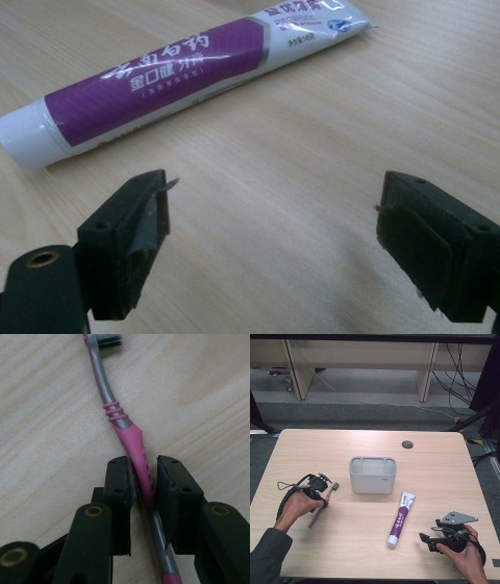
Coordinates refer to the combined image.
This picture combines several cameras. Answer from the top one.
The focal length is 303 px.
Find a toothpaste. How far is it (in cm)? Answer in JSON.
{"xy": [181, 66], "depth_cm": 14.2}
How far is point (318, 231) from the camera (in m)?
0.124
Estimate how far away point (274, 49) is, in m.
0.156
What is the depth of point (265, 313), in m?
0.111
